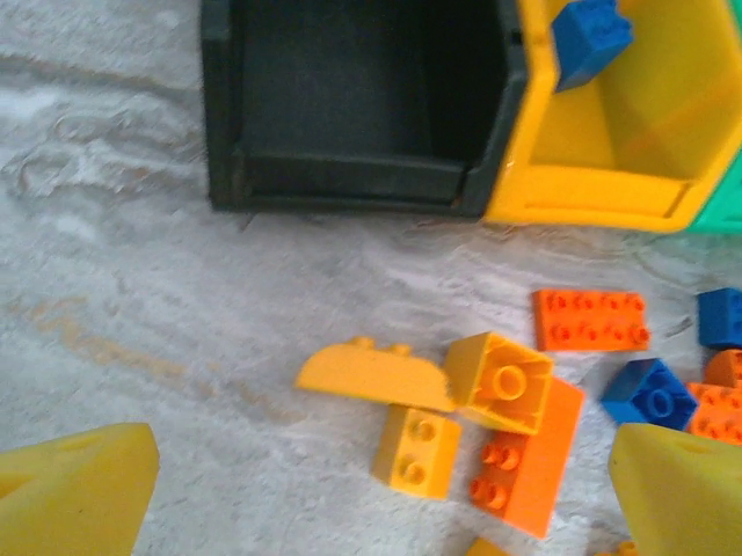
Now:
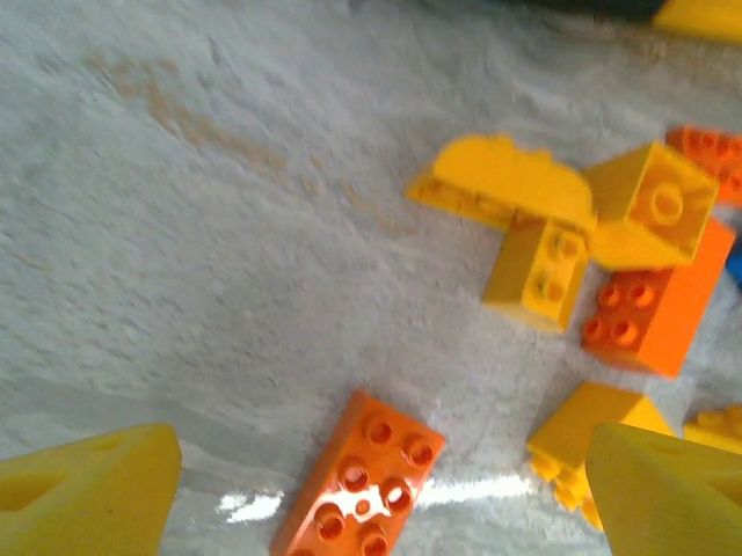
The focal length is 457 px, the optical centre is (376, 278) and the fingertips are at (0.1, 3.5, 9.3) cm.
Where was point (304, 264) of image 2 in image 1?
[201, 462]
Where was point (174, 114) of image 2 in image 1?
[83, 341]
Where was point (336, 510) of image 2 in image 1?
out of view
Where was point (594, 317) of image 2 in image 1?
[477, 476]
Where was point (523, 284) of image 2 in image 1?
[391, 469]
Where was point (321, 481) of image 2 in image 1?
out of view
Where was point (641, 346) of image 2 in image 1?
[507, 511]
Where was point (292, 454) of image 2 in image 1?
out of view
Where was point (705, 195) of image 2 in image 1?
[543, 367]
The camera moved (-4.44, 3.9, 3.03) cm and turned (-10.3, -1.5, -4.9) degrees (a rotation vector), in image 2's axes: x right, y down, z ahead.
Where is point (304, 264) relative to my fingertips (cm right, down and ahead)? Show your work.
In image 1: (201, 462)
Lens distortion: small
Corrected for the turn = (201, 462) rotated by (10.3, 1.5, 4.9) degrees = (212, 357)
Shift in y = 357 - 264 = 93 px
Pixels from centre = 357 - 278 = 79 px
Depth = (focal length · move down - pixels from centre · move ahead) / shift = (457 · 3.9 - 79 · 3.03) / 93 = (1782.3 - 239.37) / 93 = 1542.93 / 93 = 16.6 cm
Right of the camera = (x - centre x) · depth / focal length = (304 - 376) · 16.6 / 457 = -2.6 cm
Down from the camera = (y - centre y) · depth / focal length = (264 - 278) · 16.6 / 457 = -0.5 cm
From the fingertips = (right, down, depth) - fingertips = (-2.6, -0.5, 16.6) - (0.1, 3.5, 9.3) = (-2.7, -4.0, 7.3) cm
Would the fingertips close on that exact spot? no
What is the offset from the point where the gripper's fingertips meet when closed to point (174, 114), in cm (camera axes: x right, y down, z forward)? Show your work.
In image 1: (83, 341)
Lens distortion: small
Corrected for the turn = (83, 341) rotated by (10.3, 1.5, 4.9) degrees = (100, 234)
Shift in y = 234 - 114 = 120 px
Pixels from centre = 234 - 278 = -44 px
Depth = (focal length · move down - pixels from centre · move ahead) / shift = (457 · 3.9 - (-44) · 3.03) / 120 = (1782.3 - (-133.32)) / 120 = 1915.62 / 120 = 16.0 cm
Right of the camera = (x - centre x) · depth / focal length = (174 - 376) · 16.0 / 457 = -7.1 cm
Down from the camera = (y - centre y) · depth / focal length = (114 - 278) · 16.0 / 457 = -5.7 cm
From the fingertips = (right, down, depth) - fingertips = (-7.1, -5.7, 16.0) - (0.1, 3.5, 9.3) = (-7.2, -9.2, 6.7) cm
Would the fingertips close on that exact spot? no
